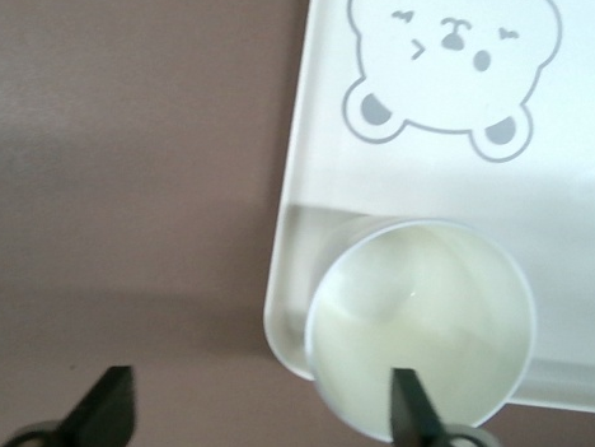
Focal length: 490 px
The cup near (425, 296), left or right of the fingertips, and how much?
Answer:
75mm right
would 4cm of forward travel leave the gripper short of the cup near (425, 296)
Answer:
yes
